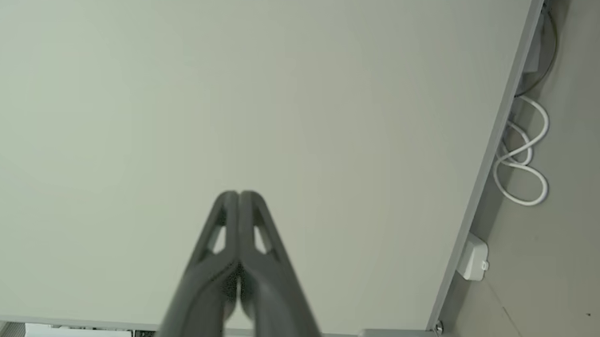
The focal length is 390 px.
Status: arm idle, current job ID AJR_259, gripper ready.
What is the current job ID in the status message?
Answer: The current job ID is AJR_259.
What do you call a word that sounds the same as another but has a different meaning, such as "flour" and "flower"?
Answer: A homophone
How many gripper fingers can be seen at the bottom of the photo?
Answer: Two fingers
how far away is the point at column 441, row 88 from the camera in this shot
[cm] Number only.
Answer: 74.2
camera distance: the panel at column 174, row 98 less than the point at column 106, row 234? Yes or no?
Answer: Yes
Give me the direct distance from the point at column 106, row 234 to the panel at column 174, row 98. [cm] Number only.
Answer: 36.4
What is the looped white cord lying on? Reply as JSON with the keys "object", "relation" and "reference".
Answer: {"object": "white cord", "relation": "on", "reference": "floor"}
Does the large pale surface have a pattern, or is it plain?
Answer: Plain, with no pattern
